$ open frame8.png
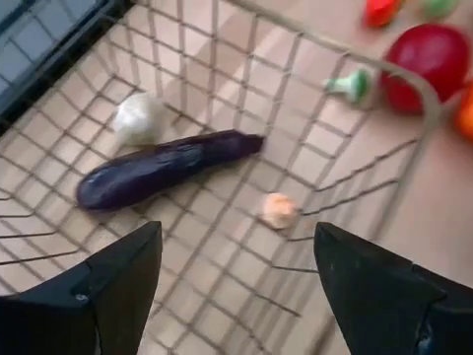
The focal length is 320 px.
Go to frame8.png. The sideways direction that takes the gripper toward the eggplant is left.
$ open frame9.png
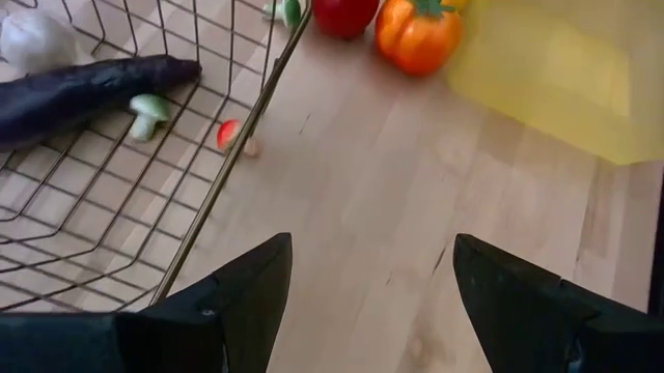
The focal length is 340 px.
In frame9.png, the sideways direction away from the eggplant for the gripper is right.
